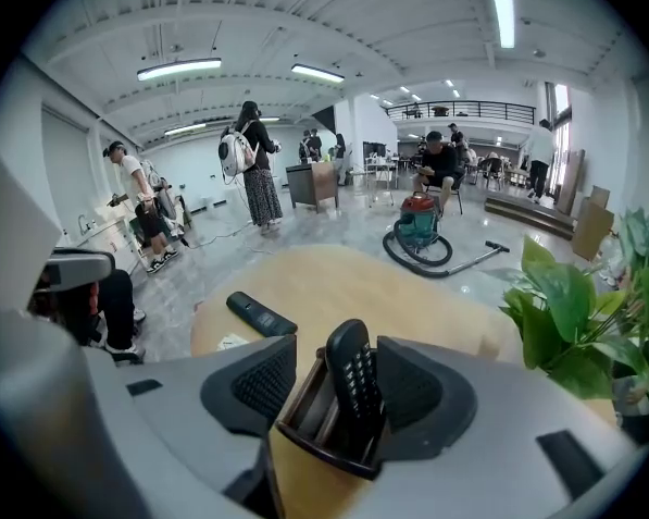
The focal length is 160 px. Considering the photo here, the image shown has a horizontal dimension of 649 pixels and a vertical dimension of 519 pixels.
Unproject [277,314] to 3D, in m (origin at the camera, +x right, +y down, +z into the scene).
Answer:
(-0.091, 0.108, 0.308)

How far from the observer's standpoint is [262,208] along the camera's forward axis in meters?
1.836

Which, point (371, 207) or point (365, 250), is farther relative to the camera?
point (371, 207)

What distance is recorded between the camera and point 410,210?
120.4 cm

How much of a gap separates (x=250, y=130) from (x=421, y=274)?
211.3 cm

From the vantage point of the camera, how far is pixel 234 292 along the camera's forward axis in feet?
1.331

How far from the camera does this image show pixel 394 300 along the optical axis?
321mm

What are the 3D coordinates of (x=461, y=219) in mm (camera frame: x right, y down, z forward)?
(1892, -552, 1829)

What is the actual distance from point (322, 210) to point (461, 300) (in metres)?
2.532

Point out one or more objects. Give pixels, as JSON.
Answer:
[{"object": "black remote control", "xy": [351, 378]}]

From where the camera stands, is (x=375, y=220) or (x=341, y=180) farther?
(x=341, y=180)

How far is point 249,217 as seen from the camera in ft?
9.677

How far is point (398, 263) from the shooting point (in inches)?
46.81

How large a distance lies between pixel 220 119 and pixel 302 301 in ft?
20.221

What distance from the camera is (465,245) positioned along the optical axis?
1.281m

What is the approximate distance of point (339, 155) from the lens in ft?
15.002

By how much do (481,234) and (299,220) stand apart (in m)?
2.353

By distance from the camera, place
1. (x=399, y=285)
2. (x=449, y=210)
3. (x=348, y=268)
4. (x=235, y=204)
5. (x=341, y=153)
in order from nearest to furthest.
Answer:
1. (x=399, y=285)
2. (x=348, y=268)
3. (x=449, y=210)
4. (x=235, y=204)
5. (x=341, y=153)
